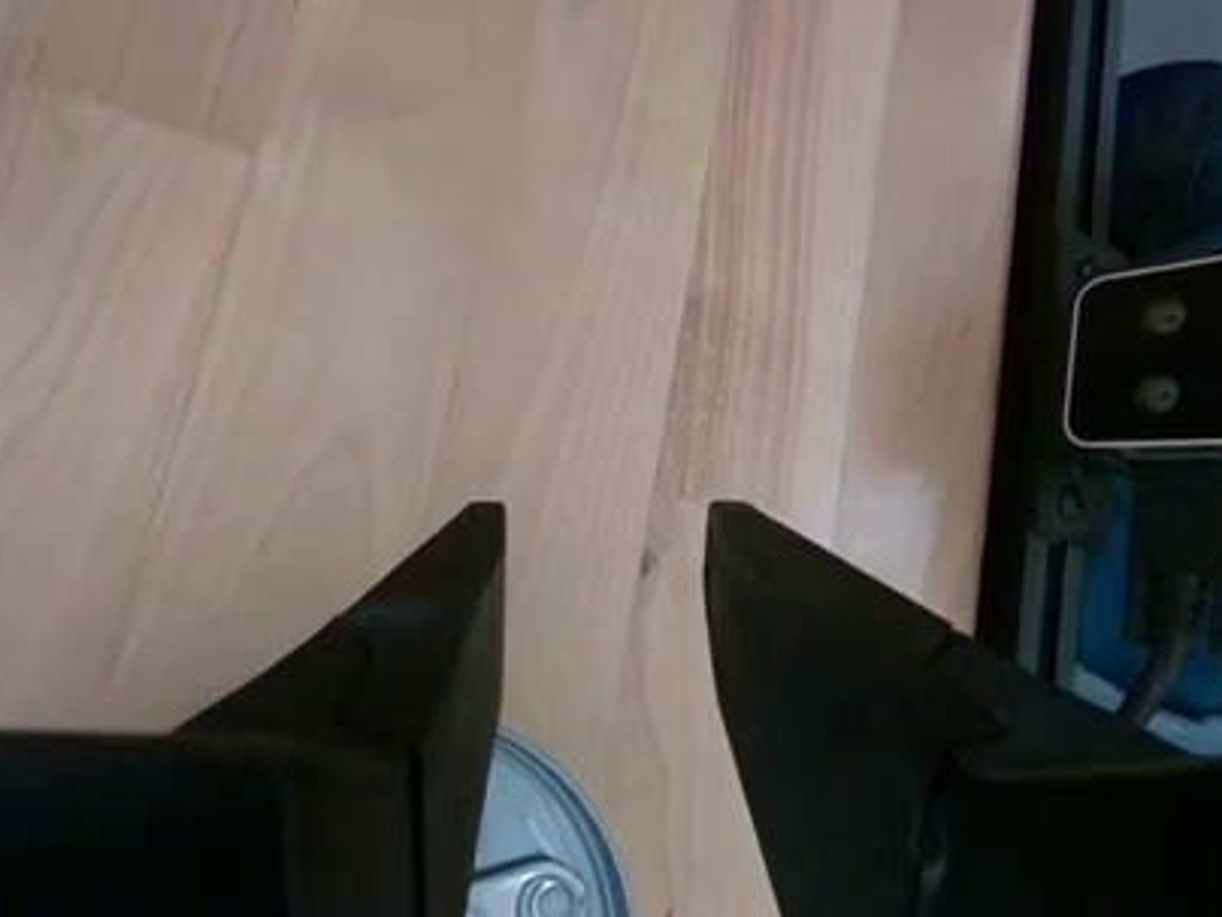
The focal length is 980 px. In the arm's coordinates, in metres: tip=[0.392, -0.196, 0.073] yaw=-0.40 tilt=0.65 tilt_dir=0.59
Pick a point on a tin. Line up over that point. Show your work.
Tin: pixel (530, 845)
Going straight down, the gripper lands at: (386, 563)
Error right in the image ≈ 0.019 m
Error up in the image ≈ -0.046 m
Image right, in the arm's axes = (cos(yaw), sin(yaw)) = (cos(-0.40), sin(-0.40)) = (0.921, -0.389)
Image up, in the arm's axes = (-sin(yaw), cos(yaw)) = (0.389, 0.921)
Move = error right × image right + error up × image up = 0.019 × (0.921, -0.389) + (-0.046) × (0.389, 0.921) = (0.000, -0.050) m
Target = tip + move = (0.392, -0.196) + (0.000, -0.050) = (0.392, -0.246) m
Distance to move = √(0.000² + (-0.050)²) = 0.050 m
Lined up before the move (within 0.02 m)? 0.050 ≥ 0.02, so no
